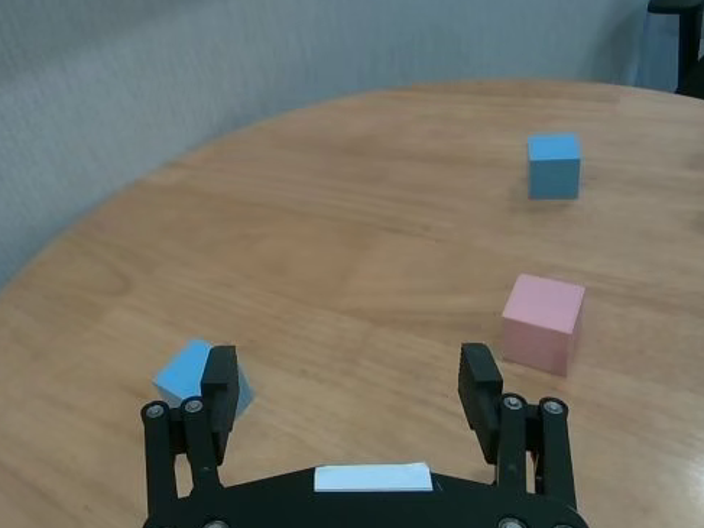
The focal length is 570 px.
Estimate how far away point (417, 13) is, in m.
0.692
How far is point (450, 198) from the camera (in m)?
0.386
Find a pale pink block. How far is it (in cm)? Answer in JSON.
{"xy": [542, 313], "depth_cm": 25.4}
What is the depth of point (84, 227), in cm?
45.1
